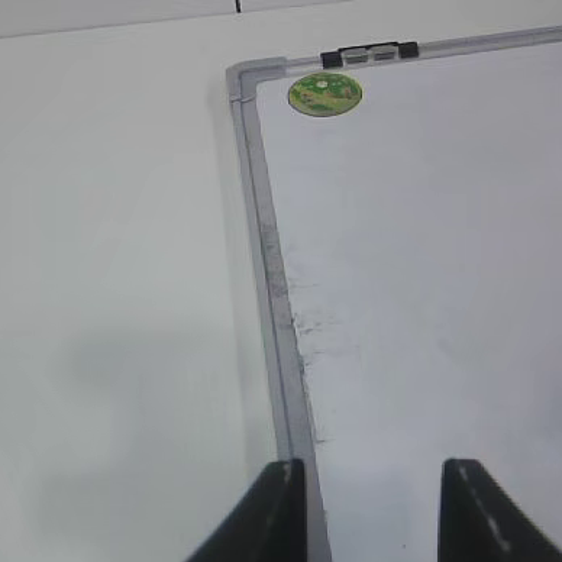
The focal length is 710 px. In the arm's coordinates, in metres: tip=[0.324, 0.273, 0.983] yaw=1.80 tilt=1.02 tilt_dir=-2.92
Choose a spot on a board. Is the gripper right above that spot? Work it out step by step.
Board: at (432, 304)
Spot straight below the gripper: below the picture
Offset right in the picture ≈ 0.040 m
Offset up in the picture ≈ 0.205 m
Picture right, in the arm's axes = (cos(yaw), sin(yaw)) = (cos(1.80), sin(1.80)) = (-0.227, 0.974)
Picture up, in the arm's axes = (-sin(yaw), cos(yaw)) = (-0.974, -0.227)
Move = offset right · picture right + offset up · picture up = 0.040 · (-0.227, 0.974) + 0.205 · (-0.974, -0.227) = (-0.209, -0.008) m
New position = tip + move = (0.324, 0.273) + (-0.209, -0.008) = (0.115, 0.265) m
Distance to move = √((-0.209)² + (-0.008)²) = 0.209 m
Lined up (within 0.02 m)? 0.209 ≥ 0.02, so no
